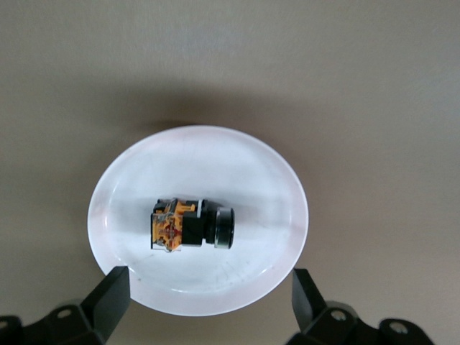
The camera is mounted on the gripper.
- fingertips to the plate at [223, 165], forward component along the gripper's pointing direction only?
1. 362 mm
2. 168 mm
3. 78 mm
- 3
- Compute the x-y correction (end-effector frame, no approach) needed to point the gripper at the plate.
1. 4 mm right and 58 mm down
2. 4 mm right and 58 mm up
- 2
